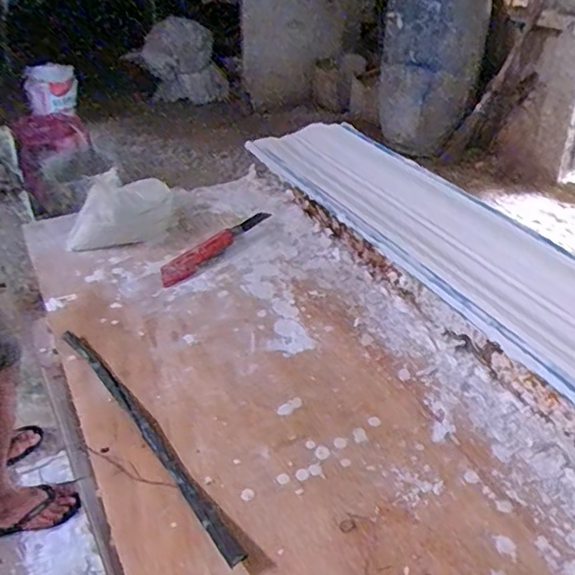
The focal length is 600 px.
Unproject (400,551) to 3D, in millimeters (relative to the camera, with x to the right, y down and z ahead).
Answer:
(88, 205, 459)

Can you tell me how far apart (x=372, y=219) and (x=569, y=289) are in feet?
0.850

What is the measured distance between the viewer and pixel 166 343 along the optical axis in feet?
2.184

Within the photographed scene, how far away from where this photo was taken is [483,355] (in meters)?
0.625

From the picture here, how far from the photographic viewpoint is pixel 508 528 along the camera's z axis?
1.563ft

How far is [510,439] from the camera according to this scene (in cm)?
54.9

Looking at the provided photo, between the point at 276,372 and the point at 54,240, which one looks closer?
the point at 276,372

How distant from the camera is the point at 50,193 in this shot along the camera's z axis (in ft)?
8.102

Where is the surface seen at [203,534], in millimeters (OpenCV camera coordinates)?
(-65, 193, 464)

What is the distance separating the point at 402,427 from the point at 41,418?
1.386 meters

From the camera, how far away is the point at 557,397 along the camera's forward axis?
1.817 feet

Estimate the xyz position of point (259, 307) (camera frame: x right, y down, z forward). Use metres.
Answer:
(-0.033, 0.024, 0.721)

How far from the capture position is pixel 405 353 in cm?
64.7

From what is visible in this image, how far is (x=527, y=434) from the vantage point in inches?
21.65

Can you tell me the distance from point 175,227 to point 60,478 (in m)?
0.951

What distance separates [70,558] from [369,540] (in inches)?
42.51

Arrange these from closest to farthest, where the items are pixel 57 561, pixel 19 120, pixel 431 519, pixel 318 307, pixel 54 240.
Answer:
1. pixel 431 519
2. pixel 318 307
3. pixel 54 240
4. pixel 57 561
5. pixel 19 120

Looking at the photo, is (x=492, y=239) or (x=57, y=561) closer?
(x=492, y=239)

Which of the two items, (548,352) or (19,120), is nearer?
(548,352)

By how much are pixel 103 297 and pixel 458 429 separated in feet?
1.455

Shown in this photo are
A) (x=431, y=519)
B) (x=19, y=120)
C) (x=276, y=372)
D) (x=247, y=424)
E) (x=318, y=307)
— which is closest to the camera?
(x=431, y=519)

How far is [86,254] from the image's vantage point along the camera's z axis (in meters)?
0.832

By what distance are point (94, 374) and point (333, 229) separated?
38.5cm
